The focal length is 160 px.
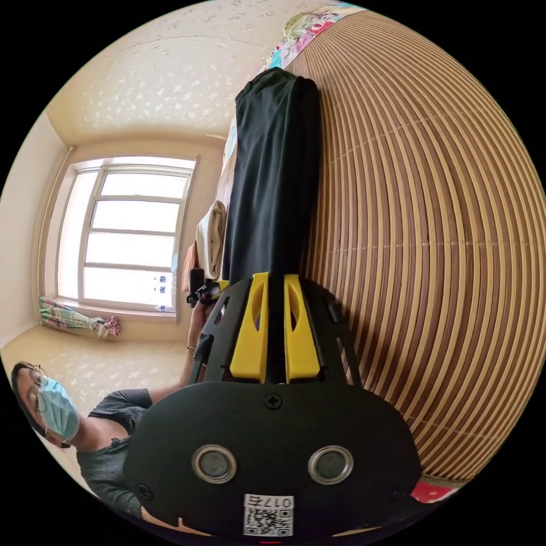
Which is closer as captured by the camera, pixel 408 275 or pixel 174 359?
pixel 408 275

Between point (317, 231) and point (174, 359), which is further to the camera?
point (174, 359)

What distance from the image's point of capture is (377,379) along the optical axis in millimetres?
82

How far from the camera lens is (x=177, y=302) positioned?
4.850 feet

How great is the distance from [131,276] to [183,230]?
815mm

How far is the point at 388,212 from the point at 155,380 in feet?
4.940

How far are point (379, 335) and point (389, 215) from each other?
0.082 m

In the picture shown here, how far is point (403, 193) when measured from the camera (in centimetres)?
7.6

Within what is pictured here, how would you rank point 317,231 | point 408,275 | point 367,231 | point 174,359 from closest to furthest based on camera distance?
point 408,275, point 367,231, point 317,231, point 174,359

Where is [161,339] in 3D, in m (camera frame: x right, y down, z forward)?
(-1.225, 0.680, 1.425)

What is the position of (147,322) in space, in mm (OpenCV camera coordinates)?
(-1345, 473, 1356)

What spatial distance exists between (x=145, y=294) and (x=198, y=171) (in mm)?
1473

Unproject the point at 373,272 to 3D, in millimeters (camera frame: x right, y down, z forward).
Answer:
(71, -4, 98)

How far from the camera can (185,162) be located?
4.583 ft

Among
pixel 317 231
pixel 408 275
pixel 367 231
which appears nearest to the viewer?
pixel 408 275

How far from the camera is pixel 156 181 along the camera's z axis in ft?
4.559

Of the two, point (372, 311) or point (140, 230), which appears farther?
point (140, 230)

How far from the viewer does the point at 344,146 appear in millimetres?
119

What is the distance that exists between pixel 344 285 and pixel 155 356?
1749 millimetres

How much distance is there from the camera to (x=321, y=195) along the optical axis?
14.9 cm

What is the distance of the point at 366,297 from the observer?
102 millimetres

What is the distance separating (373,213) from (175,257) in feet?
5.832

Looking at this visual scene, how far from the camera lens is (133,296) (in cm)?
136.3
